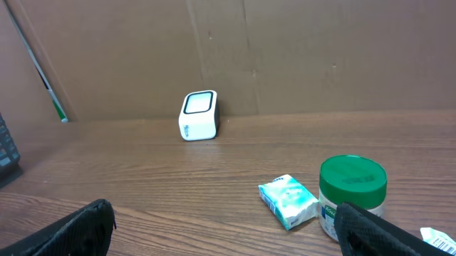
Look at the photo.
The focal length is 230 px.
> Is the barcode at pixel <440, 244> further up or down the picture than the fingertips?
In the picture, the barcode at pixel <440, 244> appears further down.
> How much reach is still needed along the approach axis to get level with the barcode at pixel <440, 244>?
That'd be 7.7 centimetres.
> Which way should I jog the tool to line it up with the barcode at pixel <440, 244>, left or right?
Right, no doubt.
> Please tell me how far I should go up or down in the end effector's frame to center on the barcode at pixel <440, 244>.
Shift 11.4 centimetres down.
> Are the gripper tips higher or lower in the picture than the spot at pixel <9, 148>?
The gripper tips are lower in the picture.
